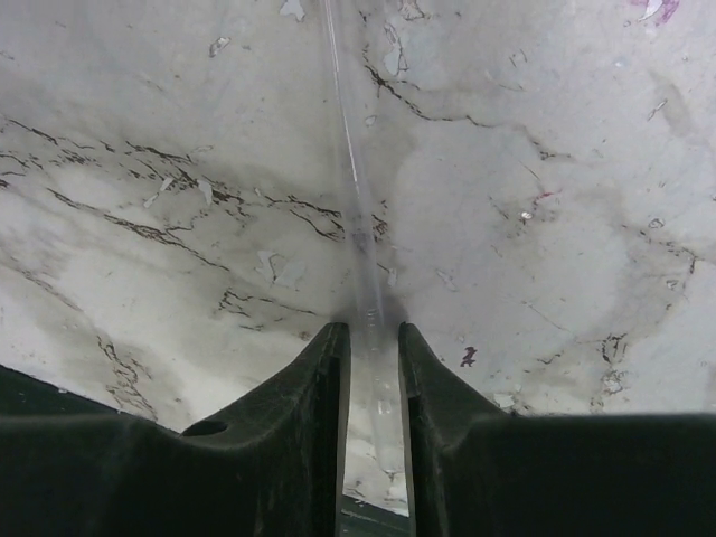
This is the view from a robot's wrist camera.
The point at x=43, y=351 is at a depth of 0.162 m.
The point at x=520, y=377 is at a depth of 0.161 m.
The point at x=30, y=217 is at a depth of 0.132 m.
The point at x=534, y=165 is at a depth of 0.117 m.
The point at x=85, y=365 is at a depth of 0.164 m.
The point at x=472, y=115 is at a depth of 0.111 m.
